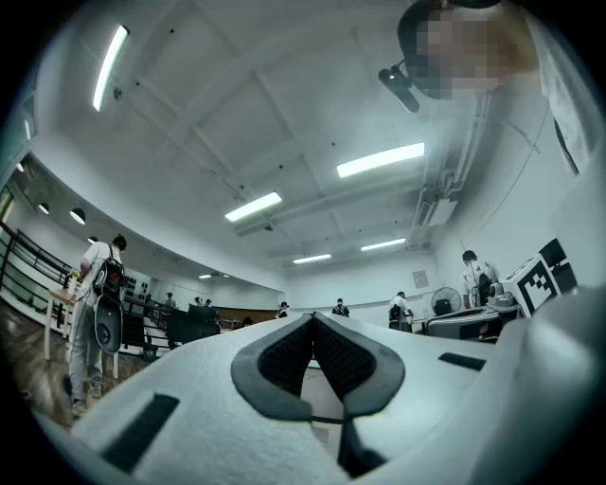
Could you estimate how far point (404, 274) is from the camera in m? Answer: 4.26 m
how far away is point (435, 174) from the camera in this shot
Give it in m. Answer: 2.22 m
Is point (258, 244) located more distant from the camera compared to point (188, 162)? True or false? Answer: True
